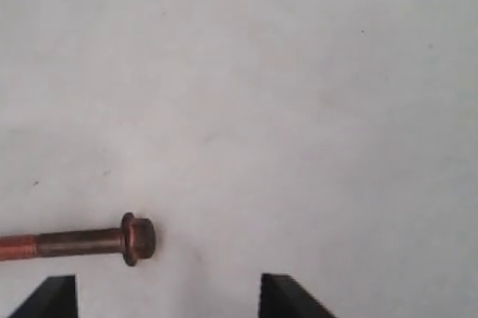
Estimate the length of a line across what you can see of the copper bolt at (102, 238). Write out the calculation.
Physical size: about 6.2 cm
Edges: (7, 236), (156, 240)
Size in pixels = sqrt((156 - 7)^2 + (240 - 236)^2) = 149 px
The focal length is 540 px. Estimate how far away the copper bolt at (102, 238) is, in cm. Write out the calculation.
Depth = focal length * physical size / size in pixels = 540 * 6.2 / 149 = 22.5 cm
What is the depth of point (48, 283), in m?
0.110
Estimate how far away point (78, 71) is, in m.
0.250
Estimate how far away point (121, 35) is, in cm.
25.2
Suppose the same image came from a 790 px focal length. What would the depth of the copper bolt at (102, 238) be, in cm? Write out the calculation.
Depth = focal length * physical size / size in pixels = 790 * 6.2 / 149 = 32.9 cm
